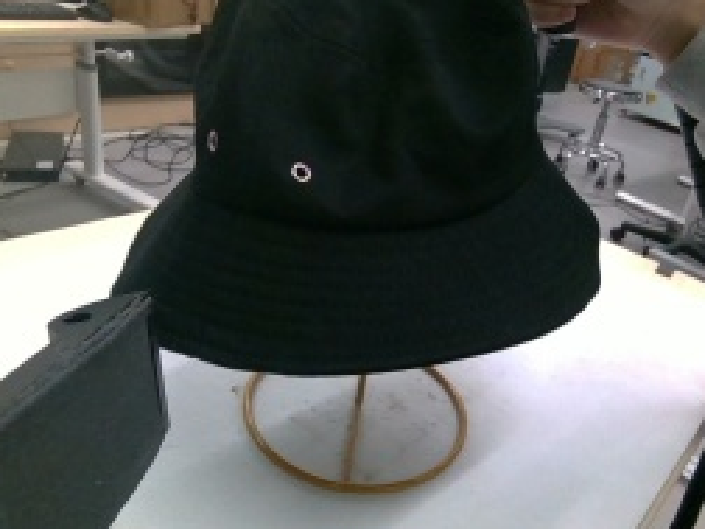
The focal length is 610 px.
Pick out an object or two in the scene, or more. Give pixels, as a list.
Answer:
- thin wire stand [356,432]

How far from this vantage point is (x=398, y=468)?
0.39 m

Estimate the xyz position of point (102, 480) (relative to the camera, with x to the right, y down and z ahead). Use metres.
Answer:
(-0.030, 0.026, 0.074)

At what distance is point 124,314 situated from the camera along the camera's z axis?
8.3cm

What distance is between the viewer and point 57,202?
2132mm

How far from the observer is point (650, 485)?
403 mm

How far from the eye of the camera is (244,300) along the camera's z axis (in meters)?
0.25

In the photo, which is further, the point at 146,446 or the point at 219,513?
the point at 219,513

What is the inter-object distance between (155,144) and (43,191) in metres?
0.71

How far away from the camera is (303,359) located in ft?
0.77

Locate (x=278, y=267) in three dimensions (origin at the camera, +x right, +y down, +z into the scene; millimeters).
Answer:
(-30, 1, 253)

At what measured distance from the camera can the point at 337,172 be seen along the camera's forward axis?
26.1 centimetres

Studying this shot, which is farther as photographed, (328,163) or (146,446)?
(328,163)

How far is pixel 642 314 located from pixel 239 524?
47.8 cm

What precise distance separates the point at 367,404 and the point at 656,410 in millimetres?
243

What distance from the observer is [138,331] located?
8.4cm

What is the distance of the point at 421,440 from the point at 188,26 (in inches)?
65.05

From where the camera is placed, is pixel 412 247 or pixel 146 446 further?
pixel 412 247
